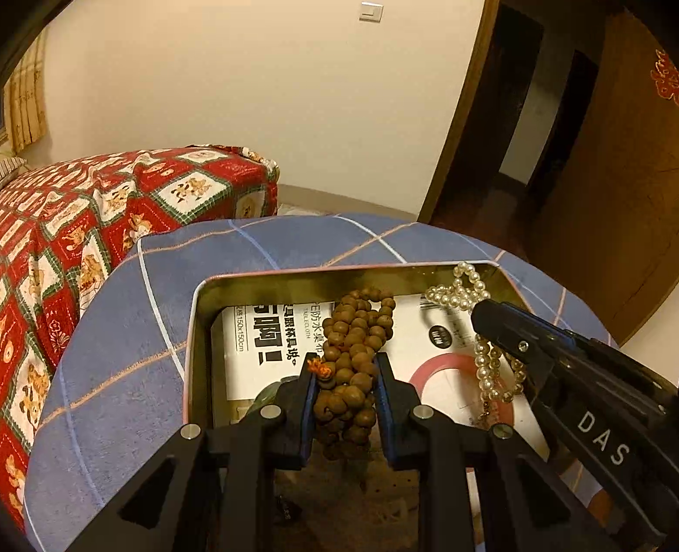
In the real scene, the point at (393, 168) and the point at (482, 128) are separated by 72.1 inches, point to point.
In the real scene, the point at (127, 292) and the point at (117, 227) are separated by 4.5 inches, point to point.
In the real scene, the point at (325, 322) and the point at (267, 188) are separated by 13.4 inches, point to point.
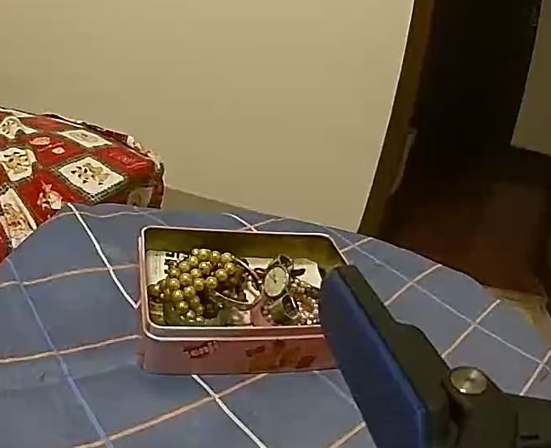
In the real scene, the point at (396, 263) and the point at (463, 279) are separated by 3.4 inches, point to point.
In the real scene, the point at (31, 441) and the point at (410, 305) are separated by 15.2 inches, point to point.
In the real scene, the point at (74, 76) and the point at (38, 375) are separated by 59.4 inches, point to point.
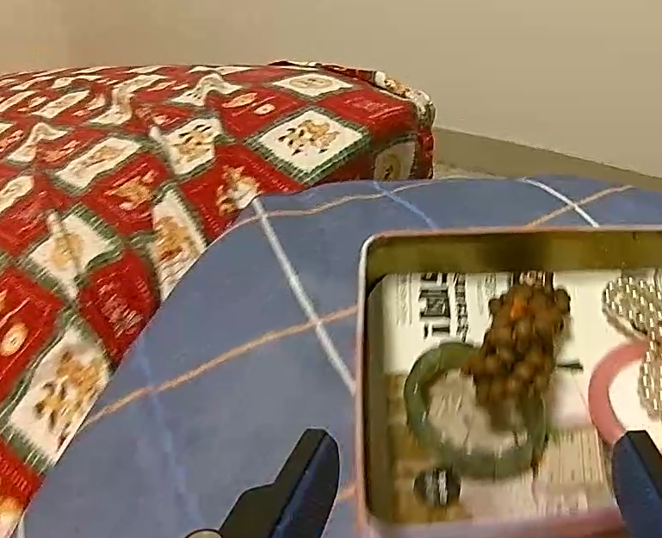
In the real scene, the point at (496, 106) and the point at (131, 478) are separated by 53.5 inches, point to point.
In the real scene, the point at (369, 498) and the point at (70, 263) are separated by 10.7 inches, point to point.
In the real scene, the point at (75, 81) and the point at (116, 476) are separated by 28.1 inches, point to point.
